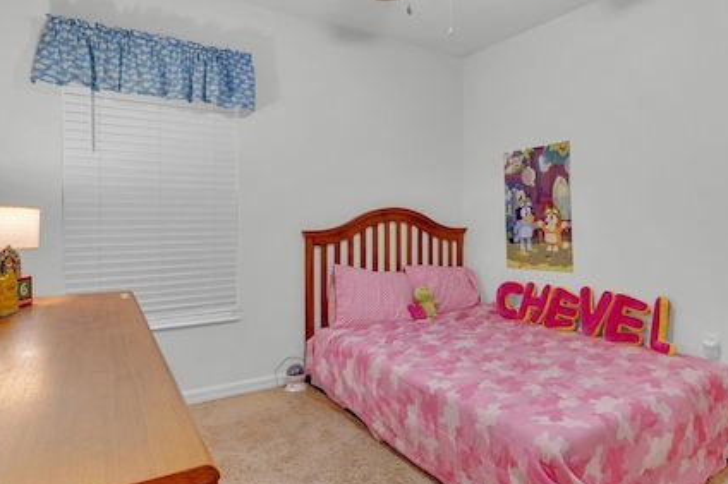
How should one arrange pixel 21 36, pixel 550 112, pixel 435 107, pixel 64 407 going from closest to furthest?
pixel 64 407, pixel 21 36, pixel 550 112, pixel 435 107

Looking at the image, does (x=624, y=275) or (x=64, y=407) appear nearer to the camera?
(x=64, y=407)

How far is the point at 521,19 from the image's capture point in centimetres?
335

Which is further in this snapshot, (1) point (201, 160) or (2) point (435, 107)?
(2) point (435, 107)

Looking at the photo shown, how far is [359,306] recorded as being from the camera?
10.8 ft

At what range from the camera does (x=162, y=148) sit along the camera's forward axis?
303cm

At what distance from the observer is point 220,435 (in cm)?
271

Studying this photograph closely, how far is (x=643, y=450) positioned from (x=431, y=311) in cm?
181

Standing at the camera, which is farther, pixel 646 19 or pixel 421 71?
pixel 421 71

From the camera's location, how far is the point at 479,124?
4.00m

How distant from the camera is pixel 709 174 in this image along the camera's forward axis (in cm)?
251

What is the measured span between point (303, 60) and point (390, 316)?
75.6 inches

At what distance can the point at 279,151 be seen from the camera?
3387mm

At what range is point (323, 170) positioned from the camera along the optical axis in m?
3.56

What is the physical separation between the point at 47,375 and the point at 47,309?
104cm

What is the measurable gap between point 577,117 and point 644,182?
0.66 meters

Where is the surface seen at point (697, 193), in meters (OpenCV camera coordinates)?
(1.87, -0.27, 2.57)

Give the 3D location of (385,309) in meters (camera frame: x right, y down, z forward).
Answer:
(0.16, 0.47, 3.35)

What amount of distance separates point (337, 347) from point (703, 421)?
190 cm

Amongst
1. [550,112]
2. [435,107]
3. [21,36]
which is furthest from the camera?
[435,107]

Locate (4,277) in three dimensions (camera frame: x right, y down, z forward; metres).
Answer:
(-1.33, 0.13, 1.89)

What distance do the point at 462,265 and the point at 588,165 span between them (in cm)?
140

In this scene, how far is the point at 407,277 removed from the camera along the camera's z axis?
3639mm
